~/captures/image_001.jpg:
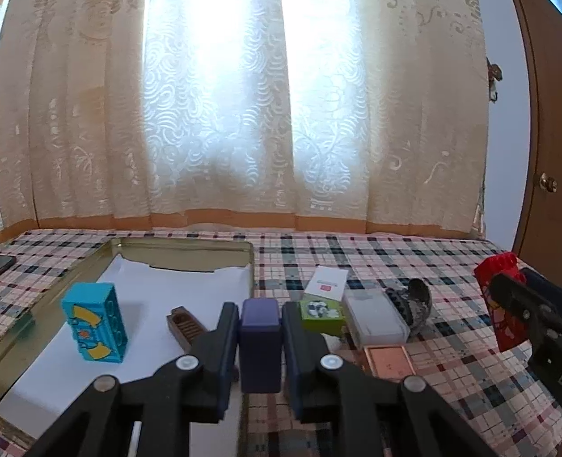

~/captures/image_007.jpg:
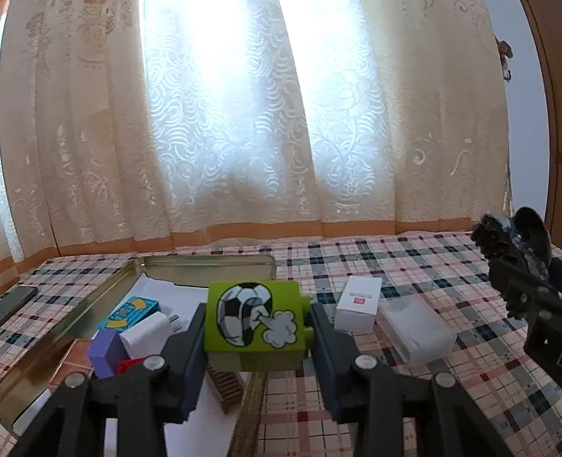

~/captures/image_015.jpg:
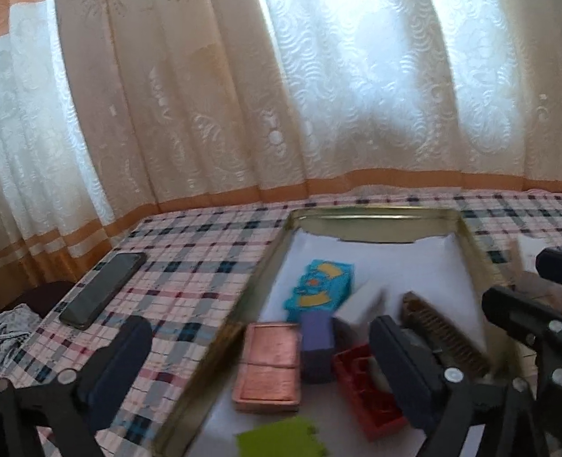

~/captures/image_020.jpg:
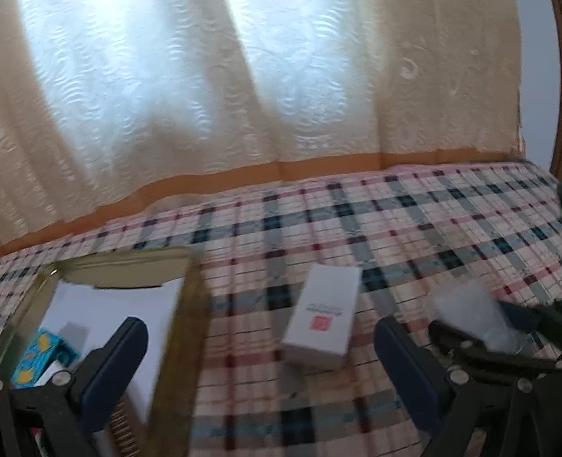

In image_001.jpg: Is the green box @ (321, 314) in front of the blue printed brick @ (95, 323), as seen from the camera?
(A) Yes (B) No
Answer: (B) No
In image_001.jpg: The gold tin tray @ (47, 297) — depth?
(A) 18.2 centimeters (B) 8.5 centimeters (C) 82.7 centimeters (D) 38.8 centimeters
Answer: (A) 18.2 centimeters
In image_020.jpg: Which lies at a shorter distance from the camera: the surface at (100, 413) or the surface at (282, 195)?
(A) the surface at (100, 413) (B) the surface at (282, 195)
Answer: (A) the surface at (100, 413)
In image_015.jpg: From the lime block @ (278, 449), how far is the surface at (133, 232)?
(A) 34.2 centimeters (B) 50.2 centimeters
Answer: (B) 50.2 centimeters
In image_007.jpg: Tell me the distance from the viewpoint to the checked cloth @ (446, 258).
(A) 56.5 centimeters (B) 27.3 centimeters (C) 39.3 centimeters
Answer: (C) 39.3 centimeters
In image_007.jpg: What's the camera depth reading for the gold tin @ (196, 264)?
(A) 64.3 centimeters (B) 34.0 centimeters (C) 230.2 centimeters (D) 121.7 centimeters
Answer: (B) 34.0 centimeters
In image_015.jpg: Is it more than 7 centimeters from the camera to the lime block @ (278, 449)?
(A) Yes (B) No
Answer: (A) Yes
